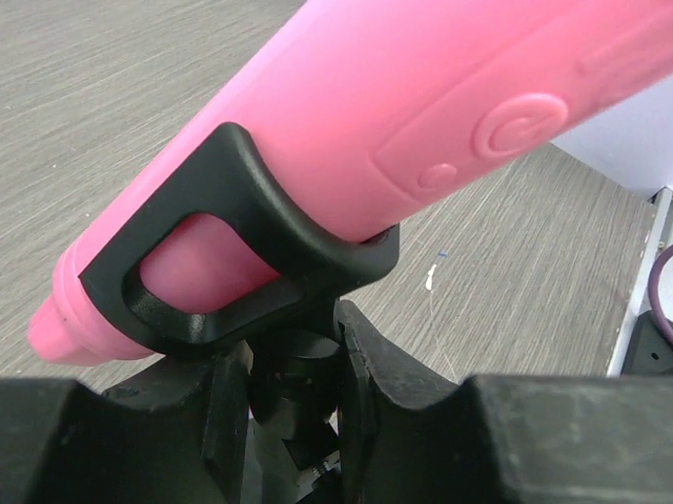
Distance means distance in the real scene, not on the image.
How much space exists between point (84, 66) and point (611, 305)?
0.53 m

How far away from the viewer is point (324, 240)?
63mm

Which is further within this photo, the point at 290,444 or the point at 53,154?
the point at 53,154

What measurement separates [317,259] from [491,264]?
37.1 cm

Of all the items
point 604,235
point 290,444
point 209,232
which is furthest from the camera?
point 604,235

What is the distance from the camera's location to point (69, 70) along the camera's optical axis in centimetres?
40.6

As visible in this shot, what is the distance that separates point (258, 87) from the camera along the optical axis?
58 mm

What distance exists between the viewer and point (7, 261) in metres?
0.29

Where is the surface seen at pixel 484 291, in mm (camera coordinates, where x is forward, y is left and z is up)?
(387, -122, -33)

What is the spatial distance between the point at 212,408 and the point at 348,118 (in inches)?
1.92

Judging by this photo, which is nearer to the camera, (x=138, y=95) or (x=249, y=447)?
(x=249, y=447)

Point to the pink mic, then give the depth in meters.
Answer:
(401, 116), 0.053 meters

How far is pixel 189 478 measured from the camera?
0.06m

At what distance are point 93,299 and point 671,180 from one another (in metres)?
0.63

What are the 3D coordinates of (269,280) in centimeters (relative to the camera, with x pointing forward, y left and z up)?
(7.3, 1.1, -0.5)

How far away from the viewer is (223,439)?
77 millimetres

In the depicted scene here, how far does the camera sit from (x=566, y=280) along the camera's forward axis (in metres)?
0.42

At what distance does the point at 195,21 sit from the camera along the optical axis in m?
0.50
